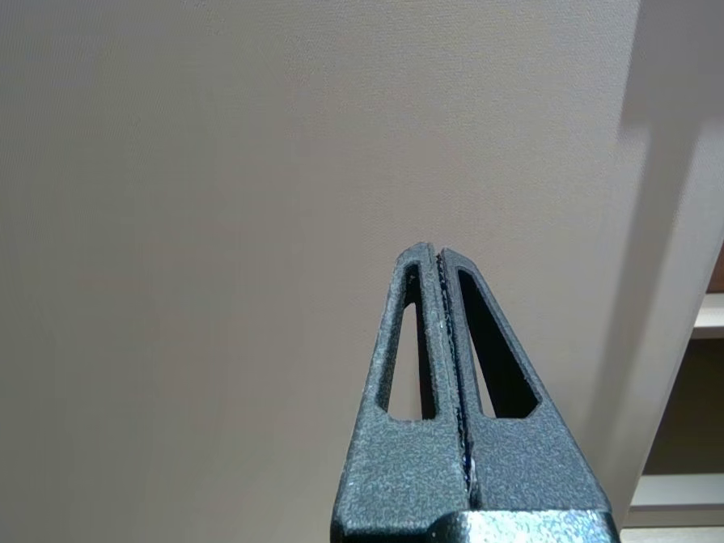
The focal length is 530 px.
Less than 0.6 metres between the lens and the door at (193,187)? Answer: yes
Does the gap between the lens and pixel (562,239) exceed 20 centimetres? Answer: yes
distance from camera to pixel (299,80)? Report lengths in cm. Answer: approximately 34.0 centimetres
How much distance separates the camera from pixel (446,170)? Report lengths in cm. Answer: approximately 36.7 centimetres
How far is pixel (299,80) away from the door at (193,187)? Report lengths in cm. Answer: approximately 11.0 centimetres
